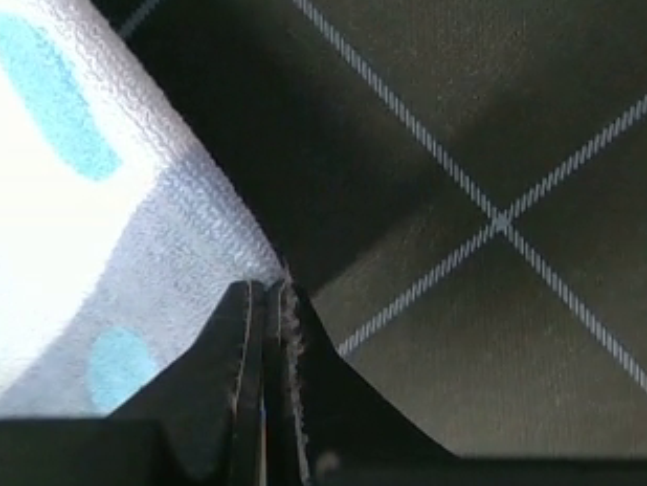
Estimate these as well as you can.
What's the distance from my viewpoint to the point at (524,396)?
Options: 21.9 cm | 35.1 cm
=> 21.9 cm
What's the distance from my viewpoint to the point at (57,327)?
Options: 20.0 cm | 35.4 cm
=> 20.0 cm
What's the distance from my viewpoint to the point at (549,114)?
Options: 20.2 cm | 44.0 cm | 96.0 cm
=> 20.2 cm
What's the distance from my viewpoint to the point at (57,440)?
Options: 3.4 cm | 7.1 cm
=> 3.4 cm
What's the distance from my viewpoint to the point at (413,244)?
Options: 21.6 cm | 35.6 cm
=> 21.6 cm
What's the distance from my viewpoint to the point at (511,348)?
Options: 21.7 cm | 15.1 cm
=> 21.7 cm
